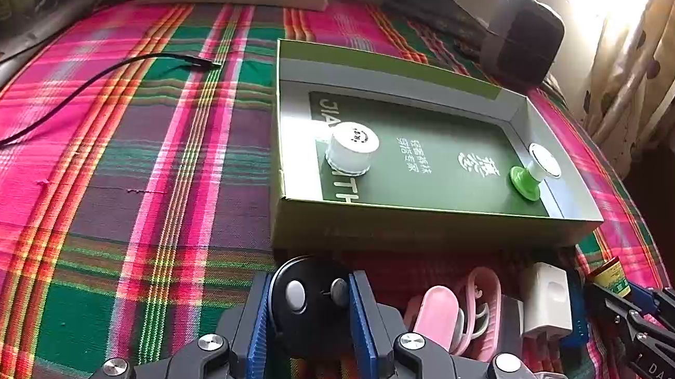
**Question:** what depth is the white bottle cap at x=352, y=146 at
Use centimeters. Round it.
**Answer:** Approximately 17cm.

